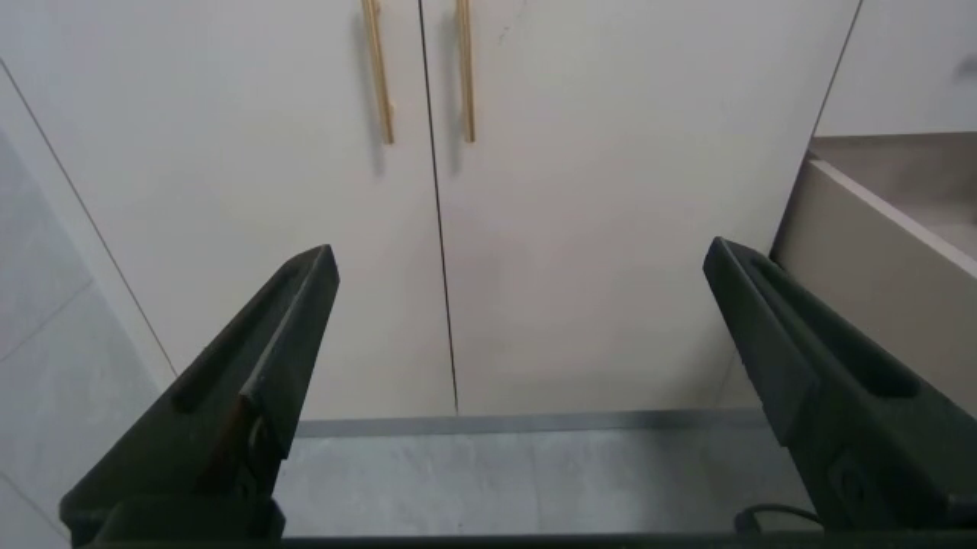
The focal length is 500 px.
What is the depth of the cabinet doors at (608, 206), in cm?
58.3
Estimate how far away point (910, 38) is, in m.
0.478
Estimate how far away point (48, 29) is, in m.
0.459
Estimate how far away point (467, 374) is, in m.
0.750
